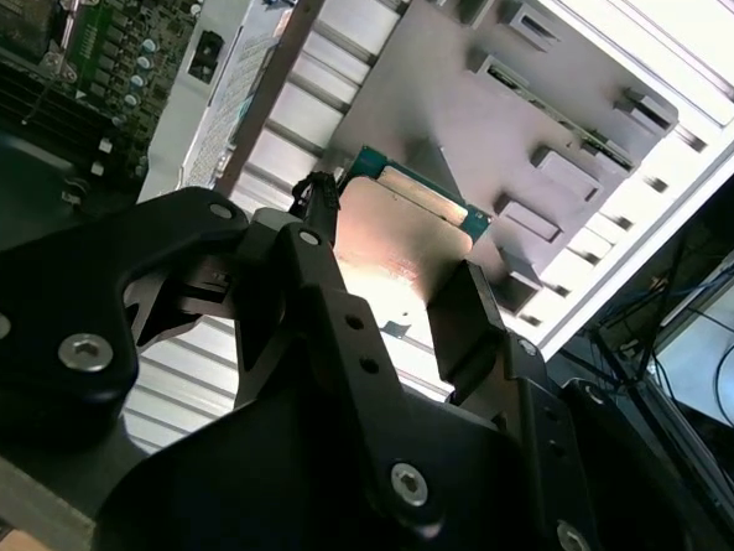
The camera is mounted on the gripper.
How far is the cpu @ <390, 261> from me, looking through this camera?
A. 0.154 m B. 0.086 m
-> A
Calculate the distance from the point at <329, 39> to the cpu @ <390, 261>.
A. 0.167 m B. 0.258 m
-> B
What's the camera depth reading for the point at <193, 149>?
A. 0.222 m B. 0.103 m
-> A
Say the depth of the point at <612, 261>.
A. 1.278 m B. 0.443 m C. 0.752 m
-> B
How far into the scene is the point at <274, 39>, counting from the camera?
A. 0.305 m B. 0.914 m C. 0.528 m
-> A
What distance separates the point at <274, 39> from the point at <6, 171>?
A. 0.102 m B. 0.207 m
-> B
